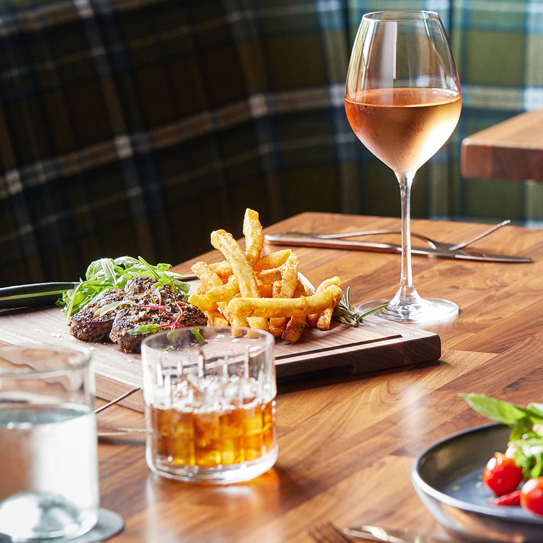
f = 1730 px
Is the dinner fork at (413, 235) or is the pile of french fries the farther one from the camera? the dinner fork
